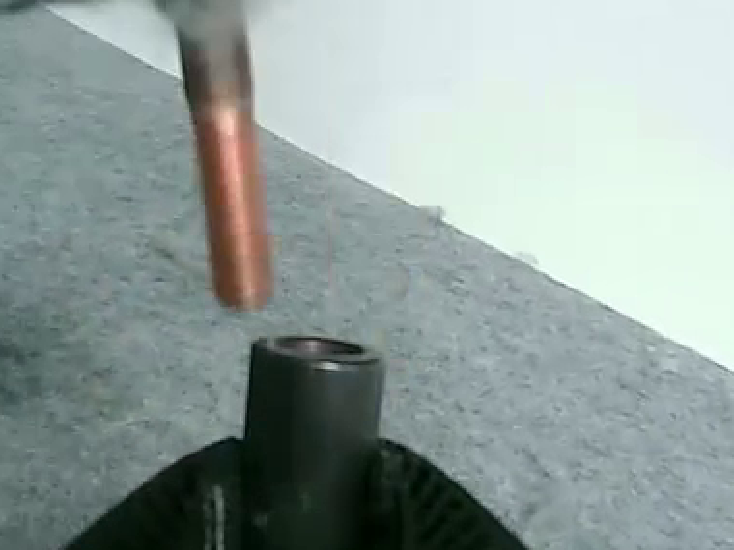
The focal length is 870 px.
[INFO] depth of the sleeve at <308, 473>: 0.118 meters
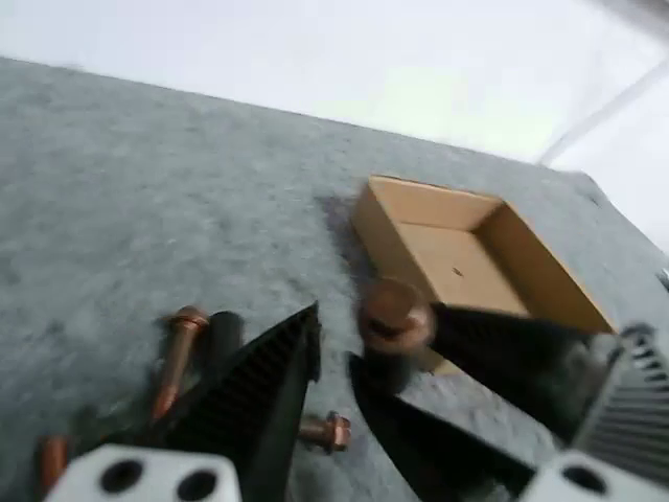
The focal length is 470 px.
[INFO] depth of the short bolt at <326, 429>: 0.220 meters
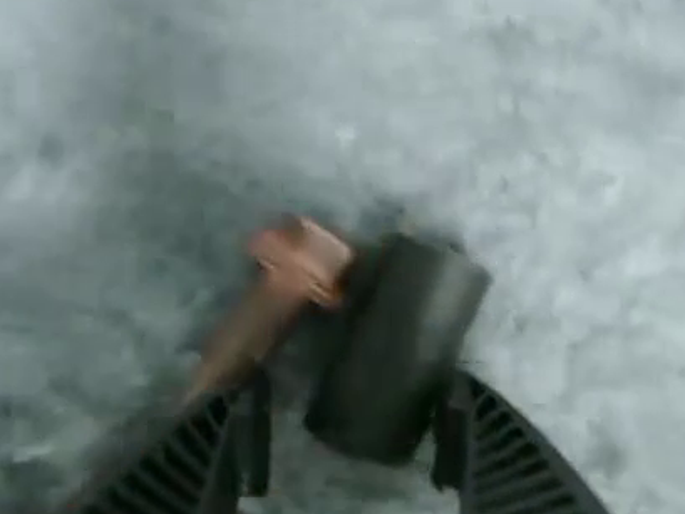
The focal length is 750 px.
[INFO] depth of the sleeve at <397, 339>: 0.113 meters
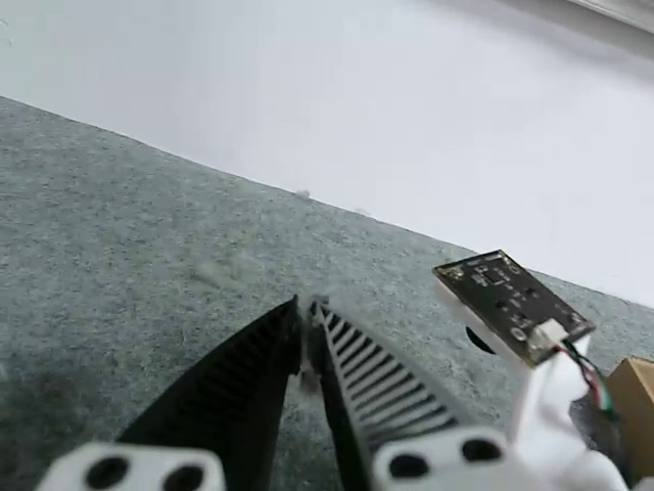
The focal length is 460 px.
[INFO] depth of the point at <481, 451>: 0.078 meters
